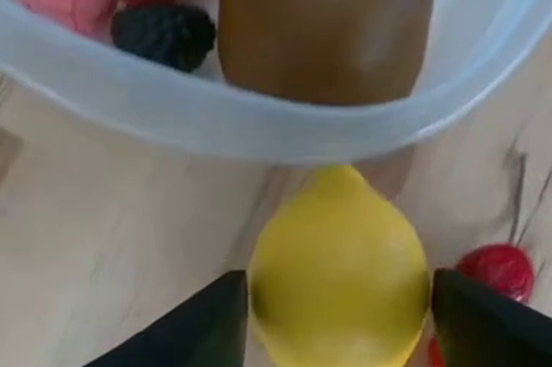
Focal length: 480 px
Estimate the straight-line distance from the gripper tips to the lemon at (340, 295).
Close to 1.5cm.
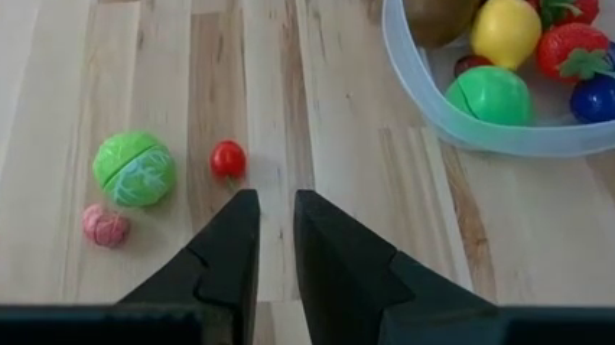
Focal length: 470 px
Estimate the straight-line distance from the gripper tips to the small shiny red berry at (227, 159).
Close to 19.2cm.
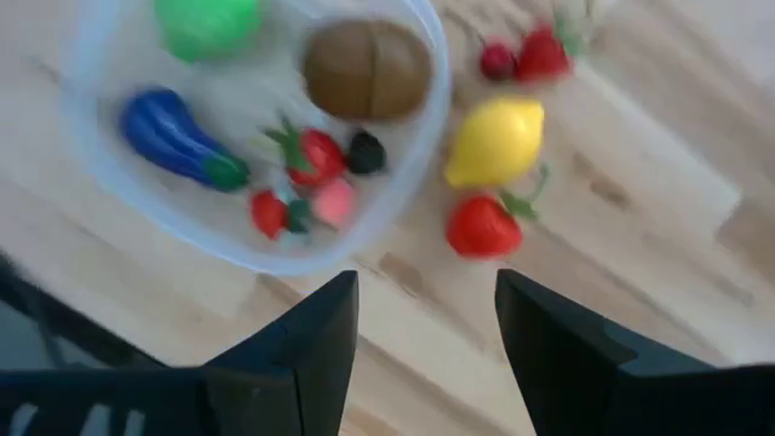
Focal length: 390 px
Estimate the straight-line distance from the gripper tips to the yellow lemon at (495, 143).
Close to 11.6cm.
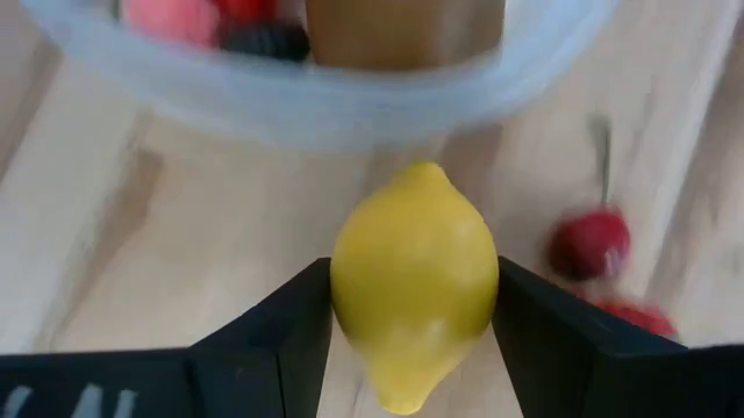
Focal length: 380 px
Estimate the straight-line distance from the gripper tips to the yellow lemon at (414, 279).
Close to 2.9cm.
